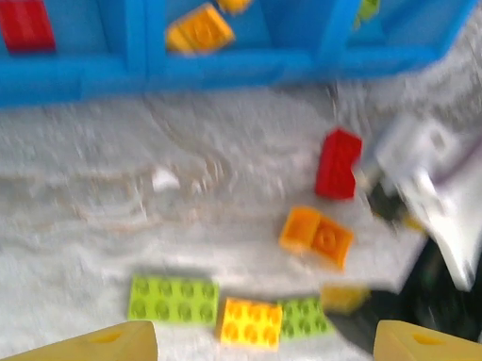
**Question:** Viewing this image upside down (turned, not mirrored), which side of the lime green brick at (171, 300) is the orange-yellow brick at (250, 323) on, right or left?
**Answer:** left

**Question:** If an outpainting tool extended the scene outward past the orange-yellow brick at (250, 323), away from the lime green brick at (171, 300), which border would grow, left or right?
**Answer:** right

